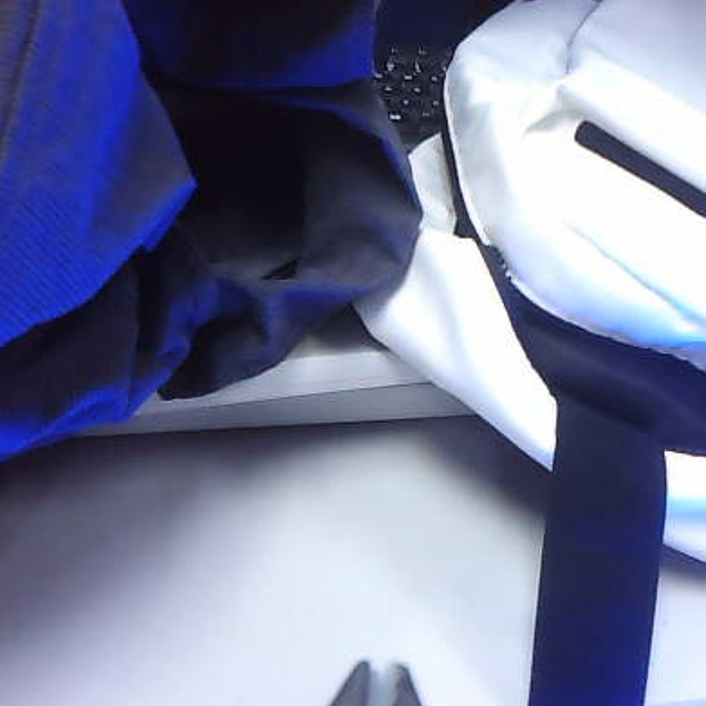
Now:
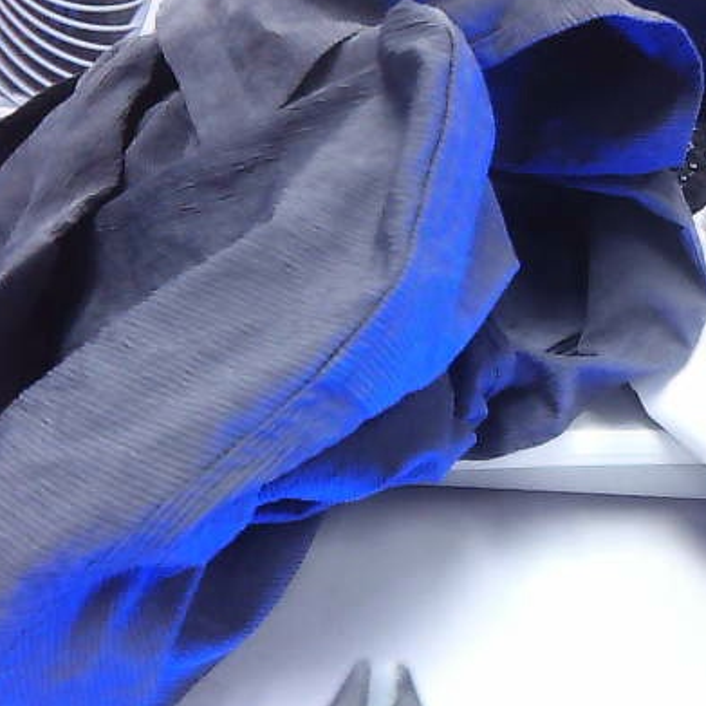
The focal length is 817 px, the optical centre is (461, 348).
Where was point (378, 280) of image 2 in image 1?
out of view
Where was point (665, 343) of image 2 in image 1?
[377, 261]
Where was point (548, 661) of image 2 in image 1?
[277, 593]
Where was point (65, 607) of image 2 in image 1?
out of view
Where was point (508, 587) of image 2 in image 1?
[241, 526]
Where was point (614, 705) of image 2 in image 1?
[342, 625]
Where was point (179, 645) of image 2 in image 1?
out of view
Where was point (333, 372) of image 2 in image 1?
out of view
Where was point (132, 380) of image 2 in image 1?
out of view
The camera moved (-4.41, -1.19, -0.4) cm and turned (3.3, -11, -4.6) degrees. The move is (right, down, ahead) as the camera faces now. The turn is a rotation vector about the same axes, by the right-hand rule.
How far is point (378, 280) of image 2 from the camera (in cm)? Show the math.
In image 1: out of view, so can't triangulate
Depth ≈ 18.5 cm
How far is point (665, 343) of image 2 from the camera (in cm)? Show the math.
In image 1: (377, 261)
Lens distortion: small
With the camera's turn undone = (377, 261) rotated by (-3.3, 11, 4.6) degrees = (540, 308)
Shift in x = 540 - 665 = -125 px
Pixels from centre = 540 - 461 = 79 px
Depth = (focal length * move right - pixels from centre * move ahead) / shift = (817 * (-4.41) - 79 * (-0.4)) / (-125) = (-3602.97 - (-31.6)) / (-125) = -3571.37 / (-125) = 28.6 cm
